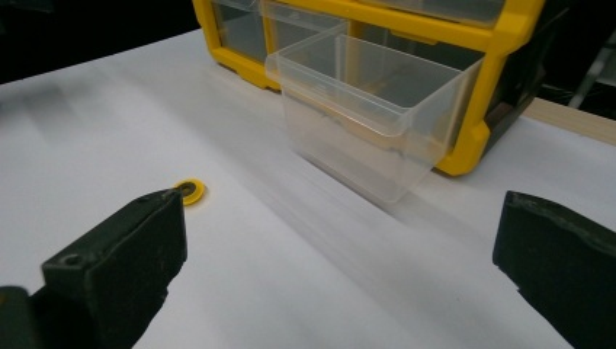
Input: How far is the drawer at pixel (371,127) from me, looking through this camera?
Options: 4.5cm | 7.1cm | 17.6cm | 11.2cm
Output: 17.6cm
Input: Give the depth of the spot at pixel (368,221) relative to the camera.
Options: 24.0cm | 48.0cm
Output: 24.0cm
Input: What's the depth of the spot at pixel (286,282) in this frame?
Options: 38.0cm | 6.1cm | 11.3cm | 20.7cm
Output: 20.7cm
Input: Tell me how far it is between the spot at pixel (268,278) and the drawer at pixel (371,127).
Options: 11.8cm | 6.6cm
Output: 11.8cm
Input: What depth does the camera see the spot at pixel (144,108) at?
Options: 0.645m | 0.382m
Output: 0.382m
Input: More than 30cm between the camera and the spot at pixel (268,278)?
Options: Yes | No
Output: No
